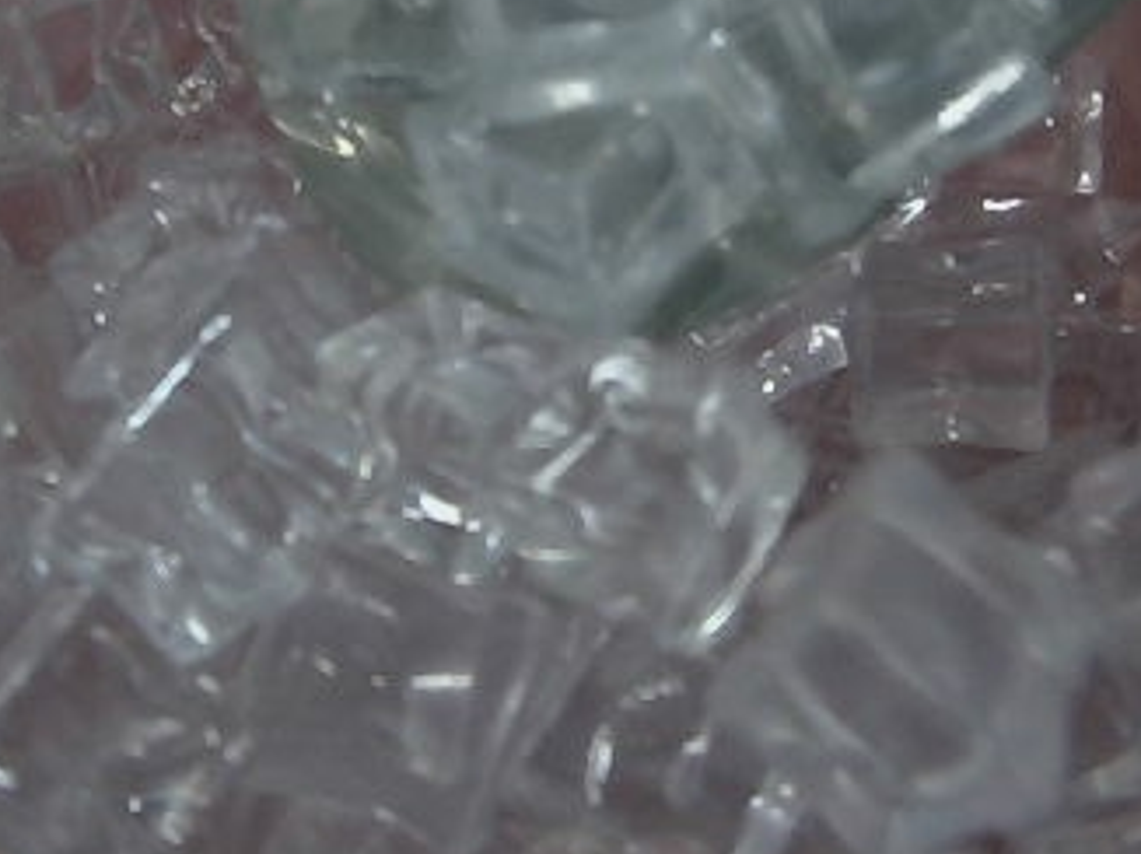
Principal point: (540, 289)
Query: Using the camera axes x right, y forward, z up, what are the x, y, z coordinates of the ice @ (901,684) in centimeters?
Result: [3.0, 13.7, -3.3]
